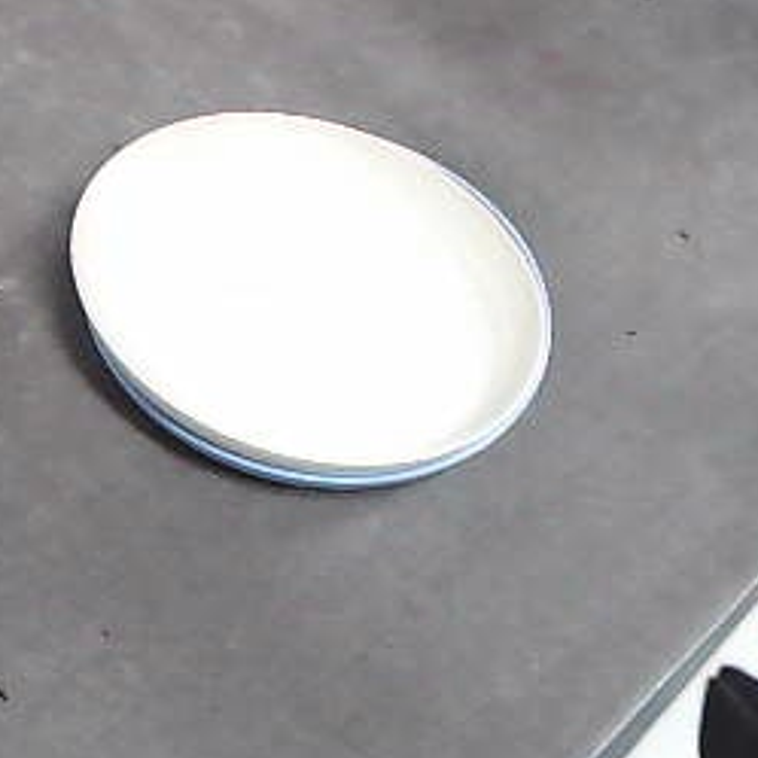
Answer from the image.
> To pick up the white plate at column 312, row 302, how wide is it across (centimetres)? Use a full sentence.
The true width of the white plate at column 312, row 302 is 20.1 centimetres.
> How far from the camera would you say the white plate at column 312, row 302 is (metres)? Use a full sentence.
The range from the camera to the white plate at column 312, row 302 is 0.591 metres.
